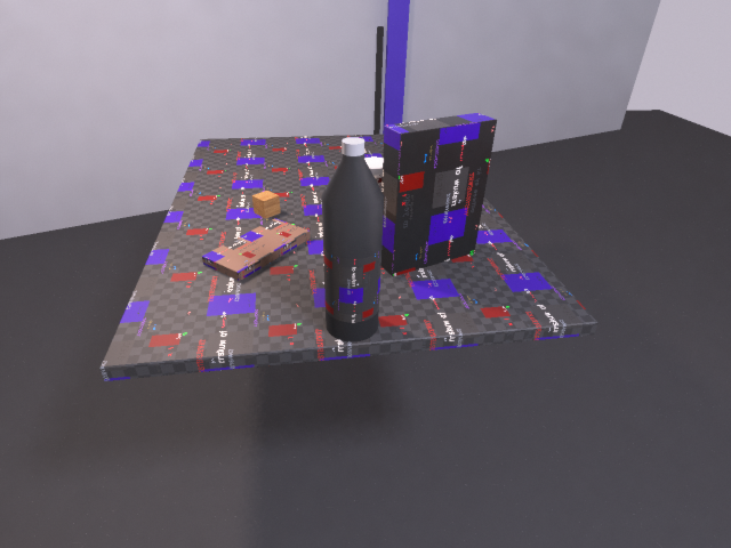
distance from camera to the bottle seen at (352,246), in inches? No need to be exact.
26

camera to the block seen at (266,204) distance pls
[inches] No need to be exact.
43

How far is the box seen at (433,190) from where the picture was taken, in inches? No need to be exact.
34

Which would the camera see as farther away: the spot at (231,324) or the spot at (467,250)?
spot at (467,250)

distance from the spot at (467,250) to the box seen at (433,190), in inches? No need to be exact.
7

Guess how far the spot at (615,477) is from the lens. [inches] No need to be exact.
61

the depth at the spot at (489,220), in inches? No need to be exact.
44

